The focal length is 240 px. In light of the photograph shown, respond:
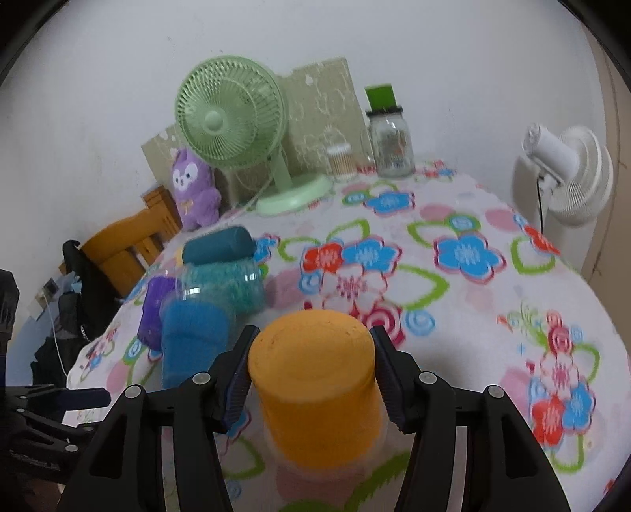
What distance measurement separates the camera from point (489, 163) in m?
0.500

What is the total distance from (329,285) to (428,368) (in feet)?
0.432

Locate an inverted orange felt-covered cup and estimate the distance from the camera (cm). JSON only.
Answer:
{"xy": [315, 386], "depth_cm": 8.1}

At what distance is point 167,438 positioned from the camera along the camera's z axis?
0.148 m

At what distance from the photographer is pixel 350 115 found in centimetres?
47.7

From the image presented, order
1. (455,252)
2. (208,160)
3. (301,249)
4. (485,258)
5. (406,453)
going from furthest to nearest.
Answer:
(208,160) → (301,249) → (455,252) → (485,258) → (406,453)

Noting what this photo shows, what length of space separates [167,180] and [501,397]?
2.540 ft

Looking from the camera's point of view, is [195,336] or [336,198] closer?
[195,336]

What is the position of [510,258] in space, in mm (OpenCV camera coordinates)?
(205, -11, 192)

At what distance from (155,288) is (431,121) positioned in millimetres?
647

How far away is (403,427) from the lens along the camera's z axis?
0.201ft

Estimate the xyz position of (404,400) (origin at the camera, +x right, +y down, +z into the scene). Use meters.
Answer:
(0.029, 0.042, 0.066)

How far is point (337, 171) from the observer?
1.619 feet

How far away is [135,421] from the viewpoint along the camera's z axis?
1.84 inches

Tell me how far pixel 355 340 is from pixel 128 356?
333 mm

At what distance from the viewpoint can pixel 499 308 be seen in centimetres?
15.8

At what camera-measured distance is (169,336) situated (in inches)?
6.49

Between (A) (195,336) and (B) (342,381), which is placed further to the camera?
(A) (195,336)
